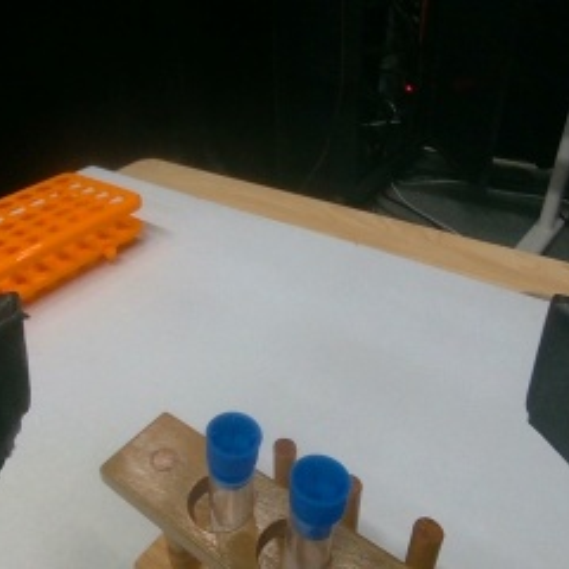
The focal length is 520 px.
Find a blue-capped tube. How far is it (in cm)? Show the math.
Pixel: (233, 435)
Edges: (209, 471), (254, 471)
Size in pixels = 254 − 209 = 45 px
Real size ≈ 1.3 cm
Distance = focal length × real size ÷ size in pixels = 520 × 1.3 ÷ 45 = 15.0 cm
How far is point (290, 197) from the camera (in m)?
0.606
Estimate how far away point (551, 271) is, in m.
0.438
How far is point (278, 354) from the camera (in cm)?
35.6
